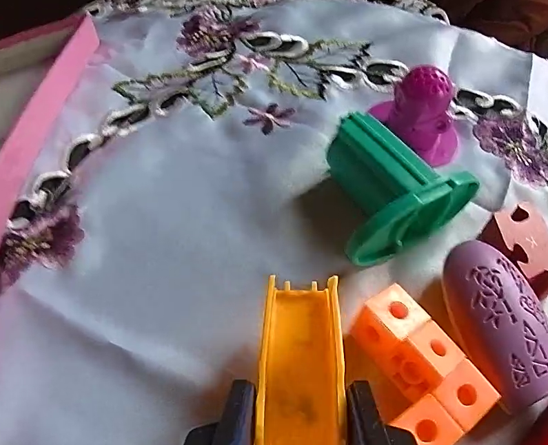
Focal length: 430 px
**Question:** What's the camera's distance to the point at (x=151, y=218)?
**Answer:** 193 millimetres

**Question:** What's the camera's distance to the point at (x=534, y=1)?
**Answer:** 414 millimetres

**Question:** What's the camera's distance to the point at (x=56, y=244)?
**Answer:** 184 millimetres

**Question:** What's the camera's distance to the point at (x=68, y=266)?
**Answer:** 177 millimetres

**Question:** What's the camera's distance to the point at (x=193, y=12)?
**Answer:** 328 millimetres

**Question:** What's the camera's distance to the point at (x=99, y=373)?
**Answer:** 148 millimetres

